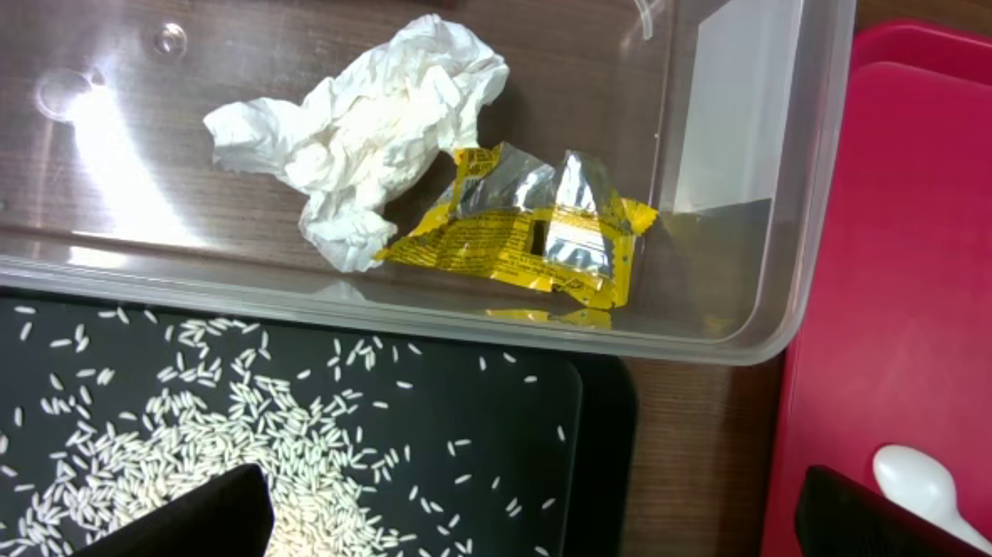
Out of the red tray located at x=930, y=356 and the white tissue, the TCP is closer to the white tissue.
Distance from the fingertips to the white spoon located at x=915, y=480: 26.5 cm.
